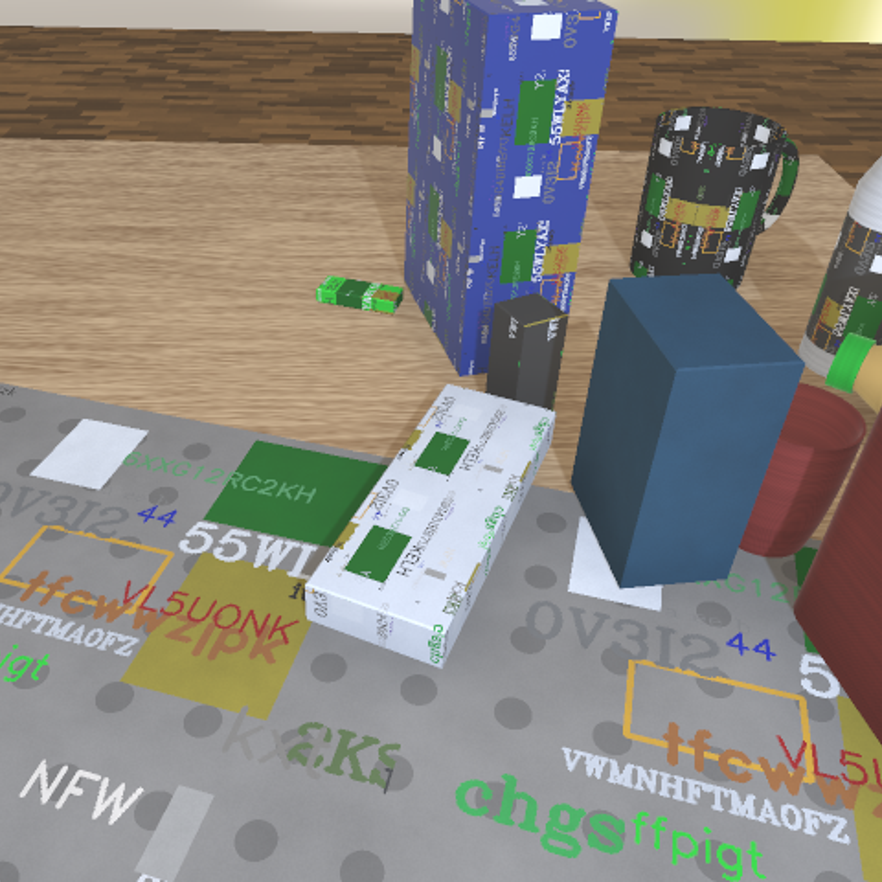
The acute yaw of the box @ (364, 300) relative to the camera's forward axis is 77°.
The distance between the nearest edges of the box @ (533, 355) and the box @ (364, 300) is 10.9 cm.
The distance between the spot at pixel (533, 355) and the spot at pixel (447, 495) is 9.7 cm.
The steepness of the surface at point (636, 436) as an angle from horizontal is 90°.
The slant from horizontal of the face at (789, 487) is 88°.
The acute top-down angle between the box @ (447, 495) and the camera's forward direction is 19°.
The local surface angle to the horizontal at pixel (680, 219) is 89°.
